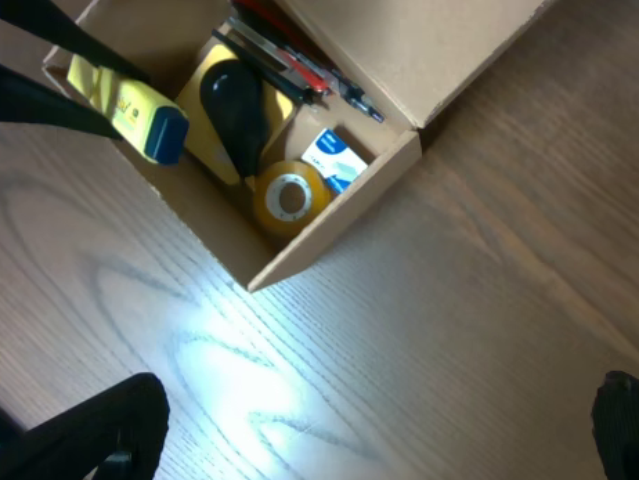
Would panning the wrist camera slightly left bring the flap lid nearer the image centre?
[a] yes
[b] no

b

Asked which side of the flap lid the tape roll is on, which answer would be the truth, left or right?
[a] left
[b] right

a

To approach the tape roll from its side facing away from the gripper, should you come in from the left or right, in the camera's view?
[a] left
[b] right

a

